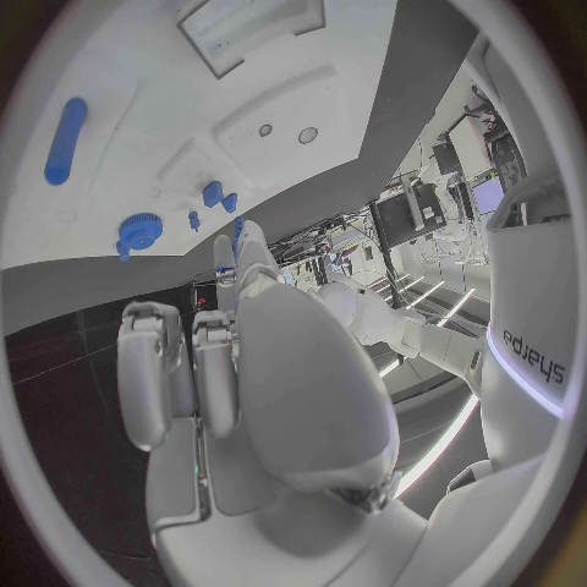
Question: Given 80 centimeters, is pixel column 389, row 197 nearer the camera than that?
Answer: no

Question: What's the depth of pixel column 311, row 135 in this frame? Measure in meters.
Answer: roughly 0.152 meters

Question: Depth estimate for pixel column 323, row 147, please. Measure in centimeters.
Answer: roughly 18.1 centimeters

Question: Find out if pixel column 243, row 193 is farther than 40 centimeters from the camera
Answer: no

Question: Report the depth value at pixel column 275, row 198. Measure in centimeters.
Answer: roughly 29.3 centimeters

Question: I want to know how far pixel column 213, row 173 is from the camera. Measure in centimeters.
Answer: roughly 15.3 centimeters

